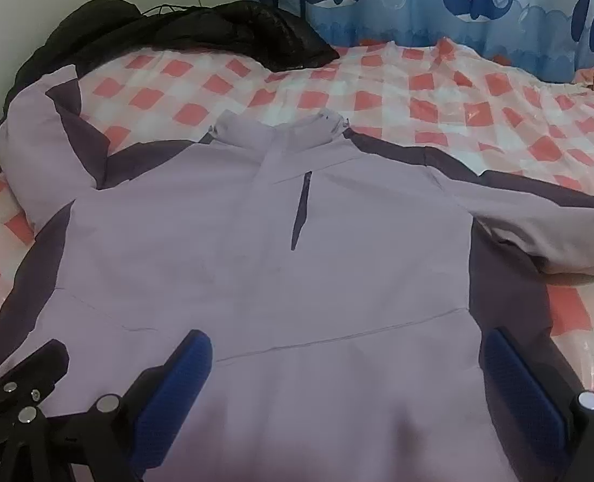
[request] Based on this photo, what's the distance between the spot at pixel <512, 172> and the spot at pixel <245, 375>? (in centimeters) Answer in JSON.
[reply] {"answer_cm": 45.2}
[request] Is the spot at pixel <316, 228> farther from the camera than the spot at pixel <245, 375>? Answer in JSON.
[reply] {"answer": true}
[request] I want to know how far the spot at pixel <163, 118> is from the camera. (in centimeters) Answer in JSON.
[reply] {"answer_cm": 54.9}
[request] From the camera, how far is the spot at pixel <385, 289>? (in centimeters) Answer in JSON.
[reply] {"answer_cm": 25.1}
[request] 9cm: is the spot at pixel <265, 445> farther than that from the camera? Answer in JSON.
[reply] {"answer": true}
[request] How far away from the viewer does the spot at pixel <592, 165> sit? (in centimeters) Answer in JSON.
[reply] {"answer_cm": 39.7}
